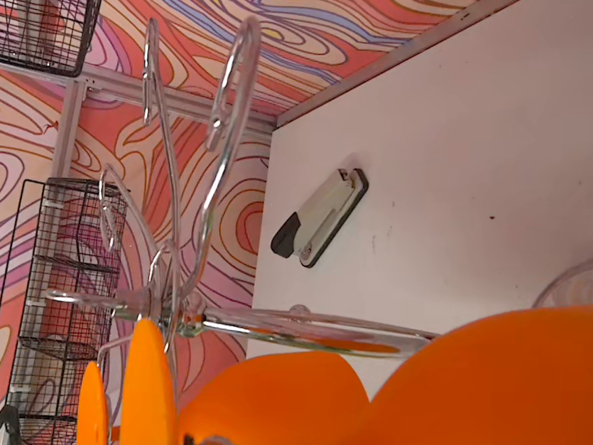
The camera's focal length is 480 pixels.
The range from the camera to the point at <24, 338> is 68.8 cm.
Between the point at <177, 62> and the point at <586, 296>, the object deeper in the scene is the point at <177, 62>.
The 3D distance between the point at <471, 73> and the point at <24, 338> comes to 69.4 cm.
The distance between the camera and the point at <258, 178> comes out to 95.4 cm.
